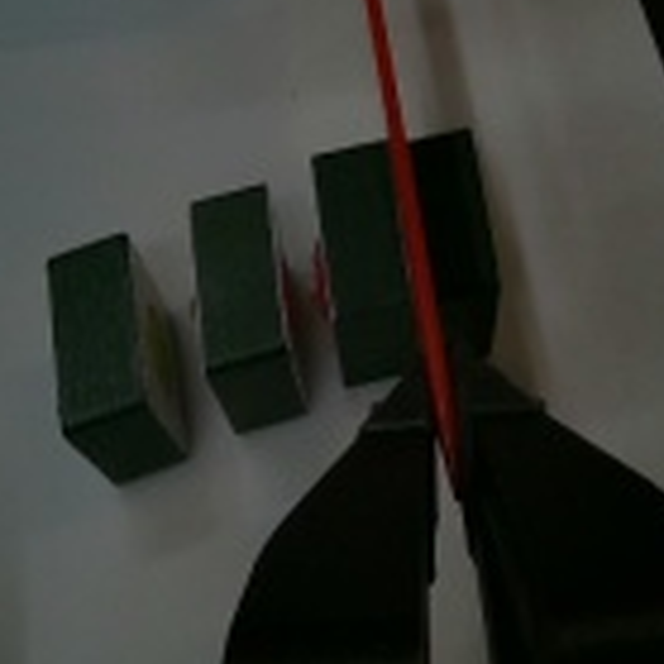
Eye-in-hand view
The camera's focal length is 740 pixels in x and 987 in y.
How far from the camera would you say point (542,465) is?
It's 3.8in away.
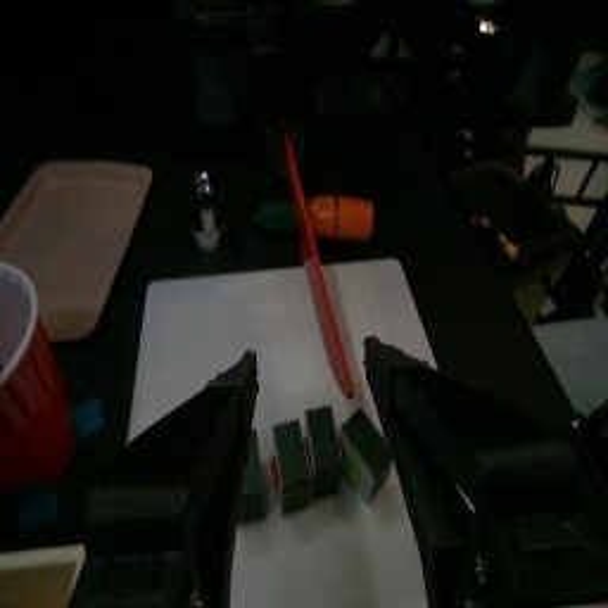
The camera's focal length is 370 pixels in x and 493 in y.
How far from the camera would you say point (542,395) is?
It's 11.5in away.
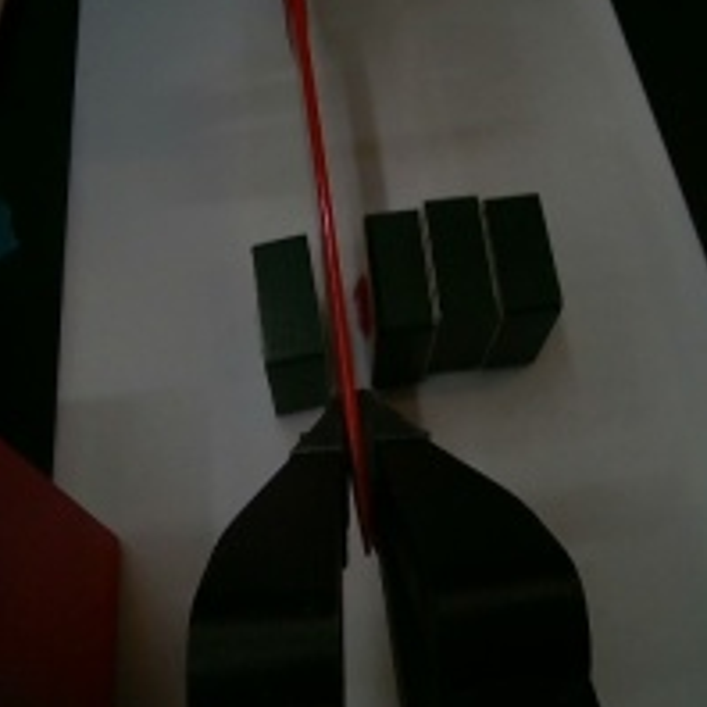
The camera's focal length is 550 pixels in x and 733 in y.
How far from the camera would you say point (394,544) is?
It's 4.0in away.
